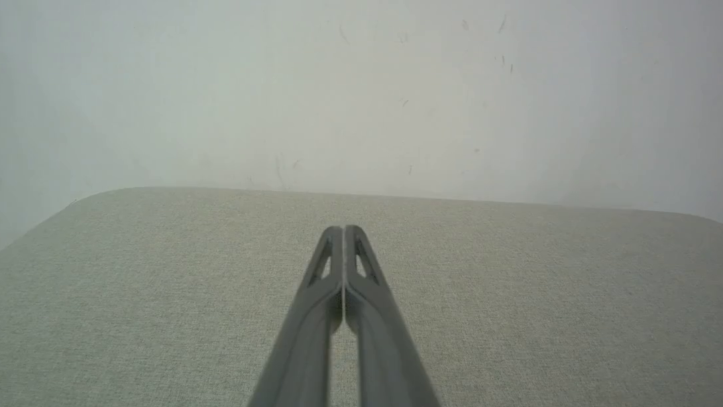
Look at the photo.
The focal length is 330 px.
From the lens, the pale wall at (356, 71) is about 552 mm away.
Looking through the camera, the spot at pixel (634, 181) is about 697 mm away.
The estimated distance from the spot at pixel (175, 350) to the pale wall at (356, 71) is 476 mm.
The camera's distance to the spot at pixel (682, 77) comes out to 588 mm.
